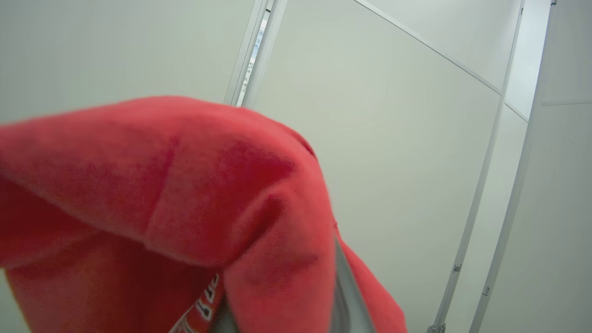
Question: Judge whether pixel (320, 117) lies more than 30cm away from the camera.
Answer: Yes.

Question: What depth does the camera see pixel (486, 177) at?
Answer: Around 93.2cm.

Question: At what distance from the camera does pixel (387, 126) appear?
Answer: Around 75.8cm.

Question: What's the range from the camera to pixel (306, 27)?
Answer: Around 61.9cm.

Question: Compute the norm of the vector from pixel (387, 126) to pixel (320, 117).
Answer: Around 25.5cm.

Question: Depth difference? pixel (463, 303) vs. pixel (231, 33).
Answer: Around 37.0cm.

Question: How far away from the viewer does pixel (343, 58) sit?
Answer: Around 67.1cm.

